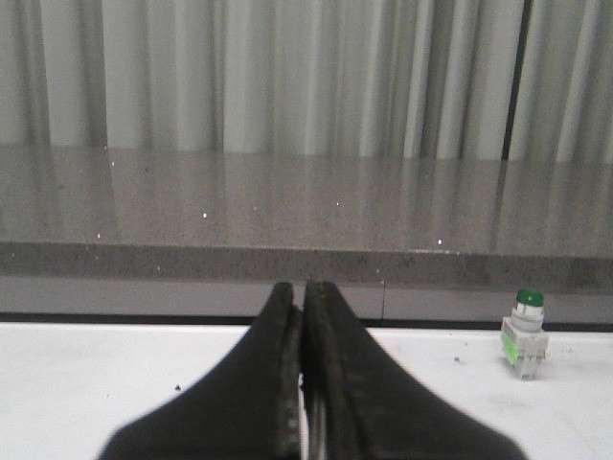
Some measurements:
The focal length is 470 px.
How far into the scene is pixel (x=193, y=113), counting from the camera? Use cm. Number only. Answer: 109
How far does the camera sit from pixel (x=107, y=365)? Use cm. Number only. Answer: 46
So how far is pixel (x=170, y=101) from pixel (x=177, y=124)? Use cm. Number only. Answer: 6
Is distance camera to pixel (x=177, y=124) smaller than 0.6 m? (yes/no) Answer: no
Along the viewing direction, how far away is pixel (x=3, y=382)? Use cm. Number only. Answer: 43
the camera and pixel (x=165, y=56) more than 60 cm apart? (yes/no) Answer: yes
